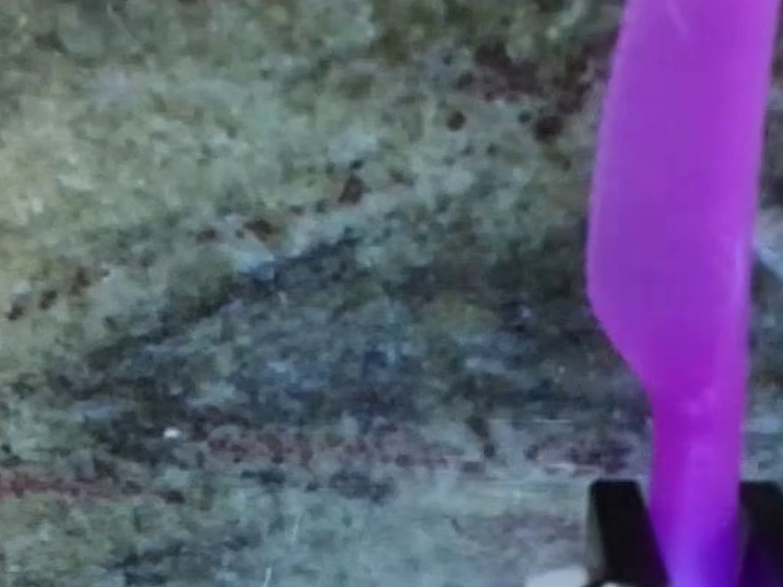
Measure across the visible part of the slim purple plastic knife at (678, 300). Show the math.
True size ≈ 2.3 cm
Edges: (589, 295), (748, 305)
Size in the image = √((748 − 589)² + (305 − 295)²) = 159 px
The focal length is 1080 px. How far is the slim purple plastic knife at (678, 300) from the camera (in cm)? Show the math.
Depth = focal length × true size ÷ size in the image = 1080 × 2.3 ÷ 159 = 15.6 cm
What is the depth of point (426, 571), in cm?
20.8
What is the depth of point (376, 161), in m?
0.184
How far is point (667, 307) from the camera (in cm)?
15.8
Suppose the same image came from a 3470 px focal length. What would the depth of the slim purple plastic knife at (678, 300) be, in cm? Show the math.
Depth = focal length × true size ÷ size in the image = 3470 × 2.3 ÷ 159 = 50.2 cm
